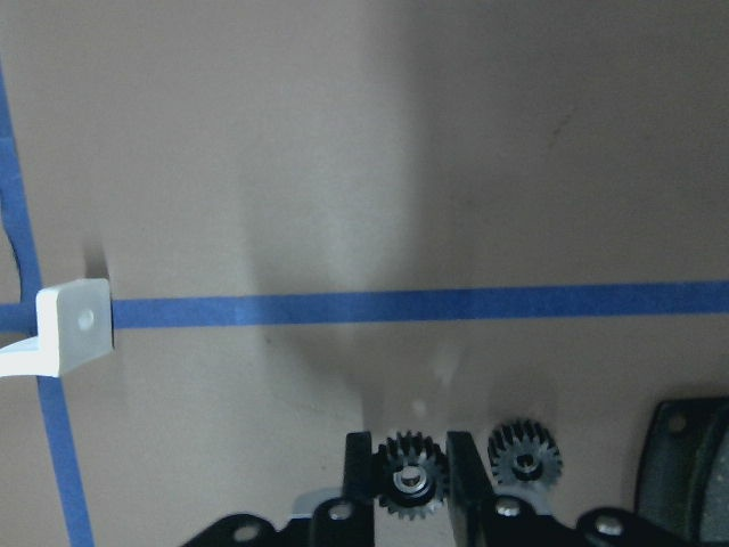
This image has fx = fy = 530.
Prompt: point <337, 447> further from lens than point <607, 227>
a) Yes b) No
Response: a)

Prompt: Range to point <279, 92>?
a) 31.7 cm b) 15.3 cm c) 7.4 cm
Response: b)

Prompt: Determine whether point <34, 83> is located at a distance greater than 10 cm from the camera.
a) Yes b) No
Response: a)

